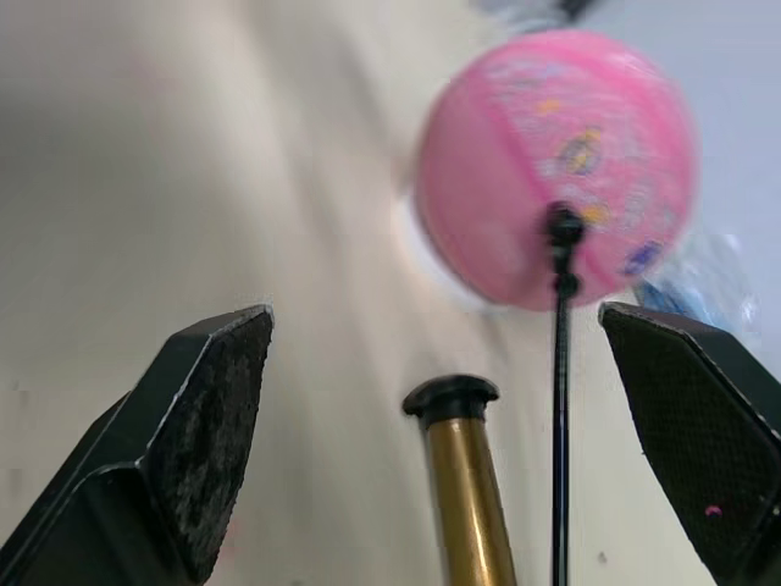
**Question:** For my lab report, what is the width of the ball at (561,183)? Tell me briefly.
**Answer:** About 6.1 in across.

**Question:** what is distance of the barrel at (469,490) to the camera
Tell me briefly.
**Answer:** About 8.9 in from the camera.

